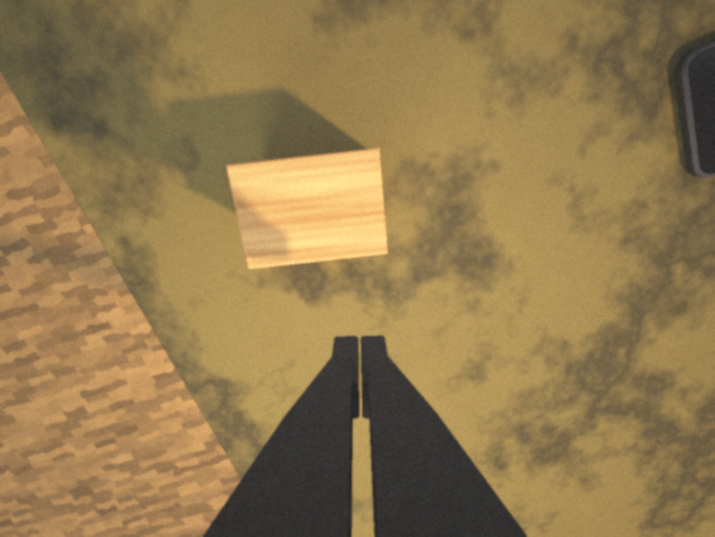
Prompt: The block near (x=310, y=207) to the point at (x=20, y=443), how far?
(a) 25.5 centimetres (b) 50.4 centimetres (c) 198.0 centimetres (d) 100.0 centimetres
Response: (c) 198.0 centimetres

Prompt: How much distance separates the camera from the block near (x=310, y=207)?
(a) 15.1 centimetres (b) 8.3 centimetres (c) 27.7 centimetres
Response: (a) 15.1 centimetres

Prompt: What's the distance from my viewpoint to the point at (x=474, y=408)?
(a) 51.7 centimetres (b) 27.1 centimetres
Response: (b) 27.1 centimetres

Prompt: Depth estimate for the point at (x=20, y=443), please.
(a) 258.3 centimetres (b) 141.5 centimetres (c) 77.5 centimetres
Response: (b) 141.5 centimetres

Prompt: Checking: how far is the point at (x=99, y=73) from my camera right now?
(a) 11.8 centimetres (b) 19.3 centimetres (c) 7.2 centimetres (d) 4.4 centimetres
Response: (b) 19.3 centimetres

Prompt: Does the point at (x=561, y=373) sit beyond the 10 centimetres mark from the camera?
(a) No (b) Yes
Response: (b) Yes

